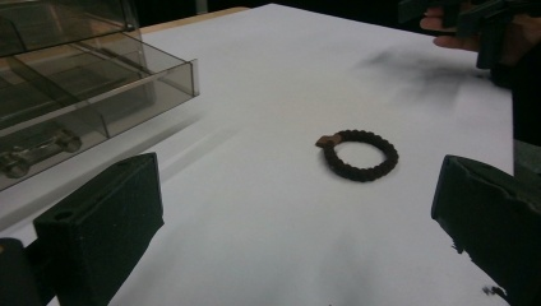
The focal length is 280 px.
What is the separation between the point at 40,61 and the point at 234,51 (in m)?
0.252

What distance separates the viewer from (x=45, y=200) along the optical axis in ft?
0.575

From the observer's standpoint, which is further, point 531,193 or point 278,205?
point 278,205

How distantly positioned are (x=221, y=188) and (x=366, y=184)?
10.6cm

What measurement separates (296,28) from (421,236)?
1.461ft

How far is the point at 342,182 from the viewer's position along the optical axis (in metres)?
0.205

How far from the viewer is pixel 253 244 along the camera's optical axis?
161 millimetres

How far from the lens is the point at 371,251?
0.162m

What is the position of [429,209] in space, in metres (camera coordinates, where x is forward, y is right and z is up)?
(0.189, 0.109, -0.039)

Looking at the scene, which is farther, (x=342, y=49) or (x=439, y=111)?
(x=342, y=49)

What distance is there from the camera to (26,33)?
0.174m

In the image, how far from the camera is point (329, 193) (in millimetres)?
196

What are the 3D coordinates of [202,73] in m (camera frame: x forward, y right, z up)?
(0.339, -0.084, 0.098)

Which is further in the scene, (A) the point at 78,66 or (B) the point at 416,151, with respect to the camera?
(B) the point at 416,151

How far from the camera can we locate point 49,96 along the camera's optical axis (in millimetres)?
191

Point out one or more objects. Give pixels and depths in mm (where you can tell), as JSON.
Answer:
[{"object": "drawer box", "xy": [77, 82], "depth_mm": 206}, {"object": "bracelet", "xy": [361, 154]}]

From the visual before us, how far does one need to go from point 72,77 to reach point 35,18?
41mm

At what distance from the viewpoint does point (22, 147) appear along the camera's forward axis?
0.133 meters
